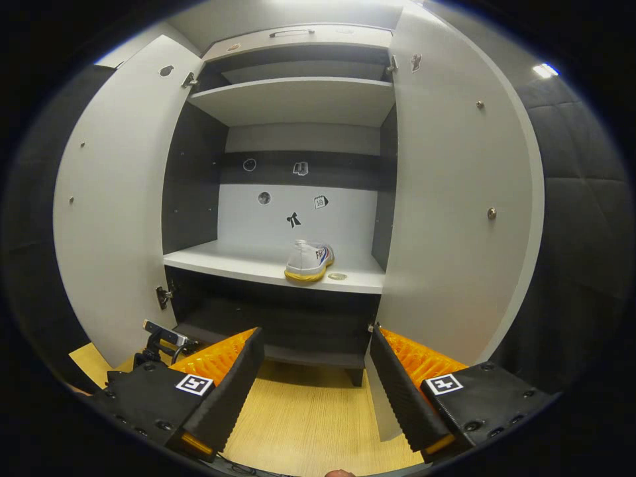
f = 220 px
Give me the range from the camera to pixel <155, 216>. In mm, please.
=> Maybe 345 mm.
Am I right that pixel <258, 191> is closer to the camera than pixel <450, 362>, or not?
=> No.
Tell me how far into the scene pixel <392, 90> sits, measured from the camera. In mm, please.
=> Its depth is about 332 mm.
